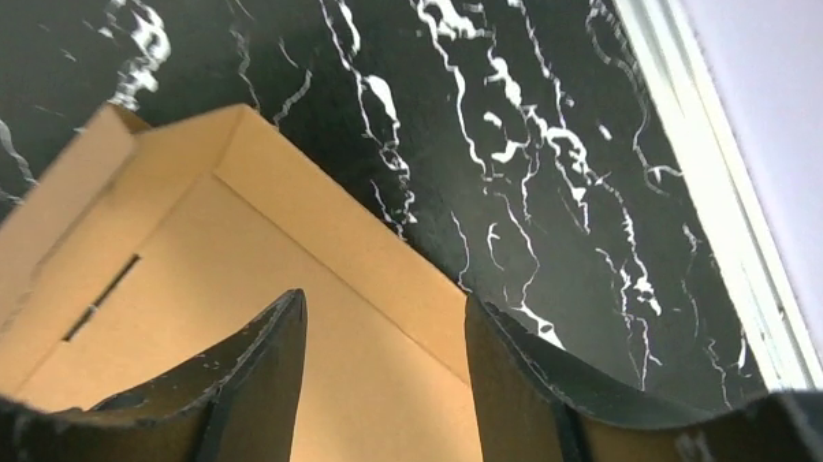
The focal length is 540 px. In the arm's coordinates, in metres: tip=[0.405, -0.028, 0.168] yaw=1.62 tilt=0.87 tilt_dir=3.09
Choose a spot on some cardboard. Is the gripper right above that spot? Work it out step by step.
Cardboard: pixel (181, 226)
Going straight down, the gripper lands at: (358, 271)
Error right in the image: about -0.095 m
Error up in the image: about 0.025 m
Image right, in the arm's axes = (cos(yaw), sin(yaw)) = (cos(1.62), sin(1.62)) = (-0.049, 0.999)
Image up, in the arm's axes = (-sin(yaw), cos(yaw)) = (-0.999, -0.049)
Move = error right * image right + error up * image up = -0.095 * (-0.049, 0.999) + 0.025 * (-0.999, -0.049) = (-0.020, -0.096) m
Goal = tip + move = (0.405, -0.028) + (-0.020, -0.096) = (0.385, -0.124) m
Length of the move = sqrt((-0.020)^2 + (-0.096)^2) = 0.098 m
Lined up (within 0.02 m)? 0.098 >= 0.02, so no
